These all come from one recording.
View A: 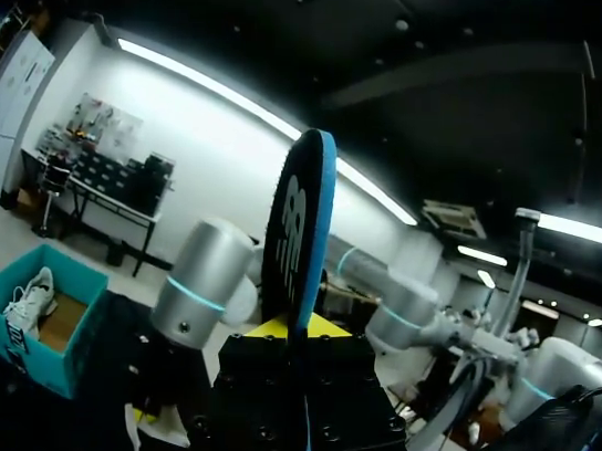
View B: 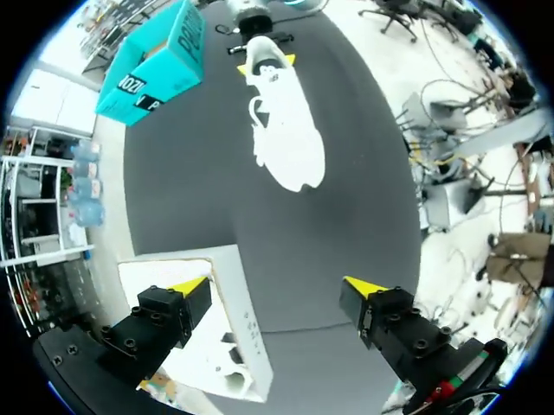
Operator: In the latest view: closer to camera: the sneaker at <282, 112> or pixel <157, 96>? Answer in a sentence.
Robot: It's the sneaker at <282, 112>.
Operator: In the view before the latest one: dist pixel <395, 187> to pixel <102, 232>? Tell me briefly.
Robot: About 4.71 m, straight-line.
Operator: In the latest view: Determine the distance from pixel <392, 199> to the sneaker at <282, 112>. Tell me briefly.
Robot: 0.25 m
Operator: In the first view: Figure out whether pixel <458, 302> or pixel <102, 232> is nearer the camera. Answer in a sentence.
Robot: Pixel <102, 232> is in front.
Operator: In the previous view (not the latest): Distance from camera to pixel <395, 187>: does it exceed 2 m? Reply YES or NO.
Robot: YES.
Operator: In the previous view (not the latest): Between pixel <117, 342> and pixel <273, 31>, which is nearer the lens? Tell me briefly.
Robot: Pixel <117, 342>, by the look of it.
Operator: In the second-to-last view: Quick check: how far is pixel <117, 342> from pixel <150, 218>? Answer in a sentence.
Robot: I'd say 2.10 m.
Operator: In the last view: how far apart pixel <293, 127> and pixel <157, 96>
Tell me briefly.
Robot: Straight line: 0.38 m.
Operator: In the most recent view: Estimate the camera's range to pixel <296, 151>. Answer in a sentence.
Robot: It's about 0.26 m away.
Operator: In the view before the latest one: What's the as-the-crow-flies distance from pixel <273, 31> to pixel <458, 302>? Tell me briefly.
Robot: Around 8.38 m, point to point.
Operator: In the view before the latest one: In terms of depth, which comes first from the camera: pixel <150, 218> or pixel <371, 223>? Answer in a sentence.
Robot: Pretty sure it's pixel <150, 218>.
